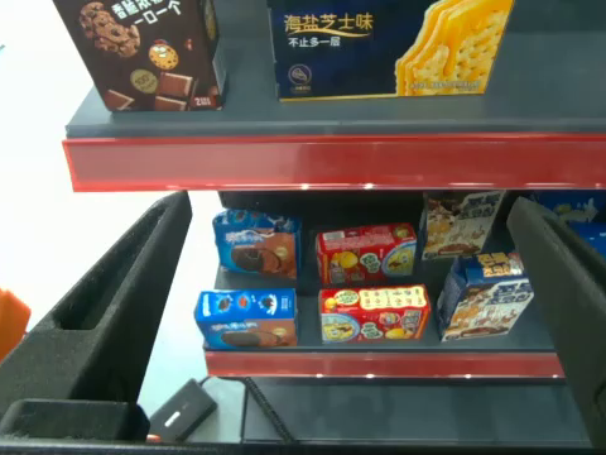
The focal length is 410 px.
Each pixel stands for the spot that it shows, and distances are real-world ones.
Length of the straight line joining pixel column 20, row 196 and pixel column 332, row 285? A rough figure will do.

Just about 1275mm.

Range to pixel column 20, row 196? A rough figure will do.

Its depth is about 1405mm.

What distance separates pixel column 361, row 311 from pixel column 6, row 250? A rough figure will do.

Roughly 1223mm.

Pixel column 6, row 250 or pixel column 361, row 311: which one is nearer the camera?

Pixel column 361, row 311 is nearer.

